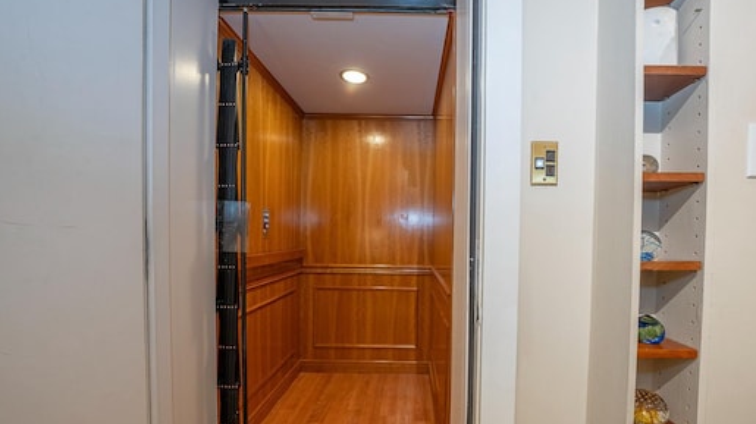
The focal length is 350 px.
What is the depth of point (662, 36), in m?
0.887
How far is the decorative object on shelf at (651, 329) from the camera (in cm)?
91.3
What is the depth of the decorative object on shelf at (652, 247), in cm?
95.4
